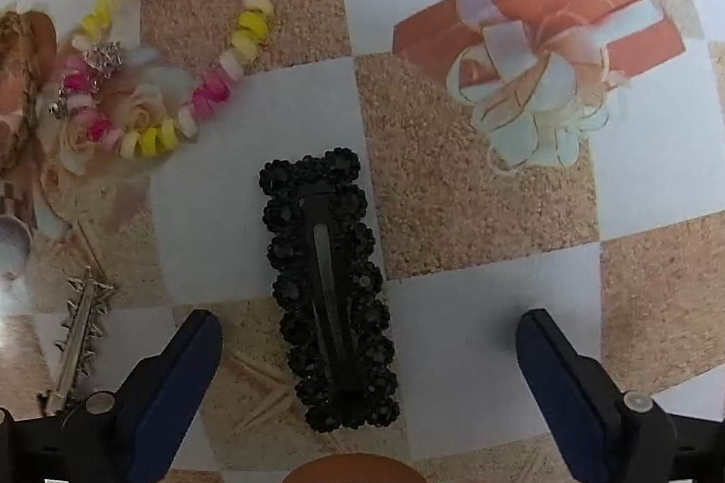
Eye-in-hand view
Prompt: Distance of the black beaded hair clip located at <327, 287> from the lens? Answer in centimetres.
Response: Approximately 10.6cm

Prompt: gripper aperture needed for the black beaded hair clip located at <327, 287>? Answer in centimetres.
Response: Approximately 2.8cm

